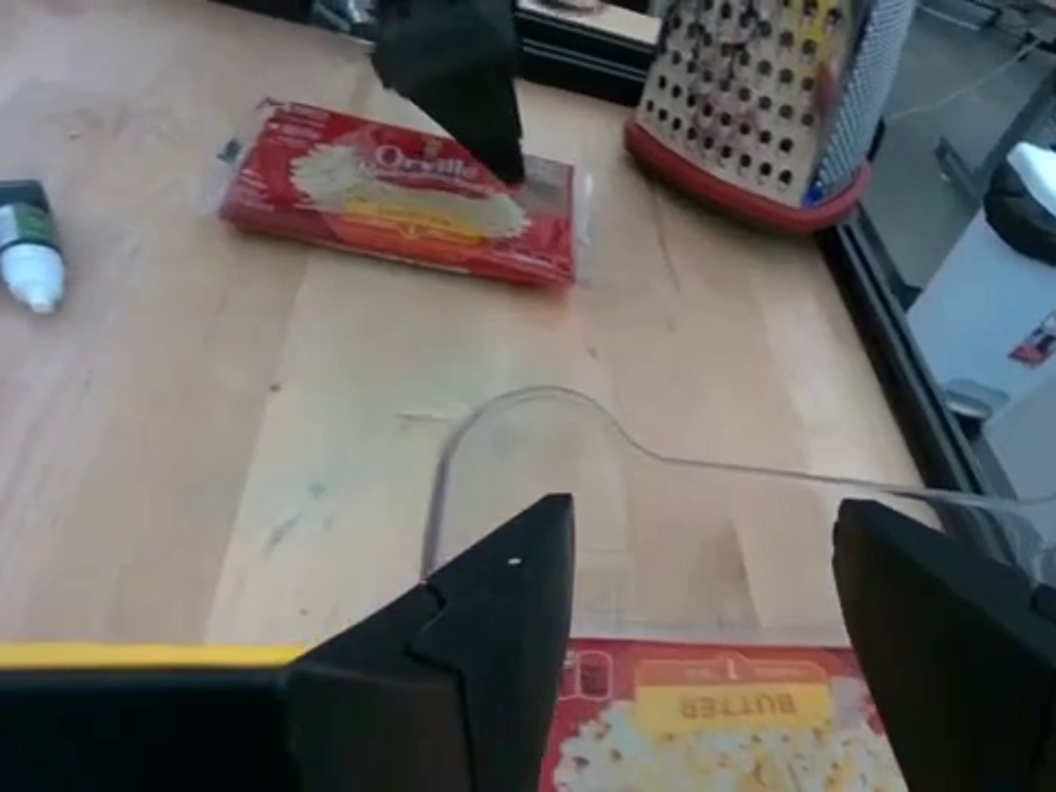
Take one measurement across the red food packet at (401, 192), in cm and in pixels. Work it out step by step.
True size ~ 16.3 cm
Edges: (232, 158), (575, 228)
Size in pixels = sqrt((575 - 232)**2 + (228 - 158)**2) = 350 px
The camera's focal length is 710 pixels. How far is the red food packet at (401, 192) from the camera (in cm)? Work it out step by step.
Depth = focal length * true size / size in pixels = 710 * 16.3 / 350 = 33.1 cm
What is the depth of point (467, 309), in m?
0.331
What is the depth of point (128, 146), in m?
0.330
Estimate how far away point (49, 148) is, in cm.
31.4
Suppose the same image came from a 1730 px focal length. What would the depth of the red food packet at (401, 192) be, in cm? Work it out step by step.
Depth = focal length * true size / size in pixels = 1730 * 16.3 / 350 = 80.6 cm
